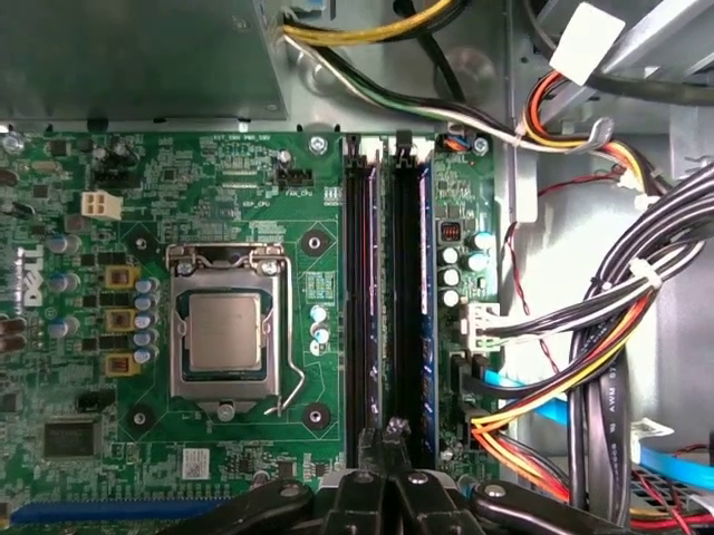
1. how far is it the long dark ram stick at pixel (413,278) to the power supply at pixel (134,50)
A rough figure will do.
~13 centimetres
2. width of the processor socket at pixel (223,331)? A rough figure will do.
~3 centimetres
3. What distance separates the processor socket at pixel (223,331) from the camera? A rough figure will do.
~19 centimetres
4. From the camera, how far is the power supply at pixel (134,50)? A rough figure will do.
~14 centimetres
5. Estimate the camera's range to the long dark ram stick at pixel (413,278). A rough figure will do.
~19 centimetres
